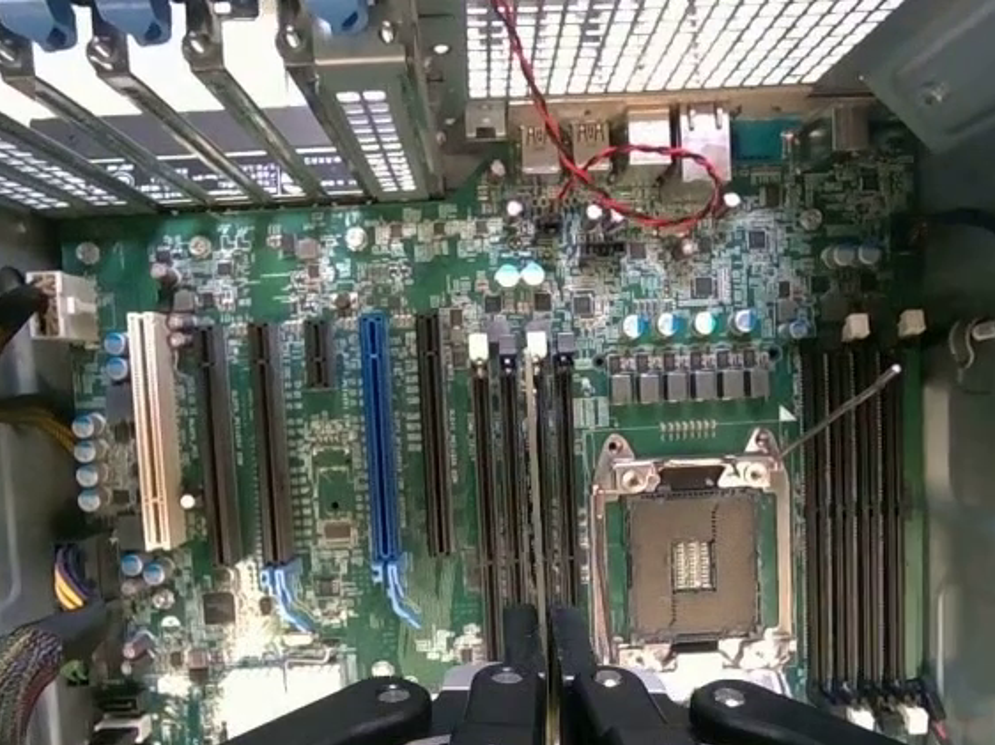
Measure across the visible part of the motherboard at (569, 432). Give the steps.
Real size ≈ 32.2 cm
Opposite edges: (76, 468), (920, 407)
Size in pixels = √((920 − 76)² + (468 − 407)²) = 846 px
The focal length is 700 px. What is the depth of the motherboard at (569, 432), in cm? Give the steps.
Depth = focal length × real size ÷ size in pixels = 700 × 32.2 ÷ 846 = 26.6 cm
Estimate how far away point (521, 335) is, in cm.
26.4
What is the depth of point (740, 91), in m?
0.23
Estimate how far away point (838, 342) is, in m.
0.26
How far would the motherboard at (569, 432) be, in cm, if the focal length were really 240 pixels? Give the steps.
Depth = focal length × real size ÷ size in pixels = 240 × 32.2 ÷ 846 = 9.1 cm
